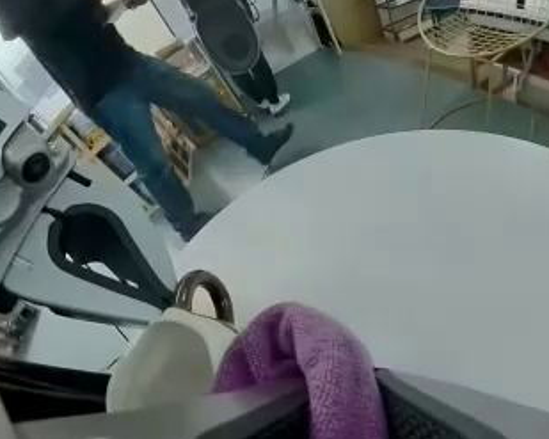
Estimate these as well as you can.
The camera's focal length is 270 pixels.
If you measured straight from the spot at pixel (269, 38) to the spot at pixel (269, 118) with a ruler, what would you get in feet? Roughly is fine. Leave out the unit.
3
For this photo, is the spot at pixel (269, 38) or the spot at pixel (114, 247) closer to the camera?
spot at pixel (114, 247)
Verify: the spot at pixel (413, 118) has smaller depth from the camera than the spot at pixel (286, 20).
Yes
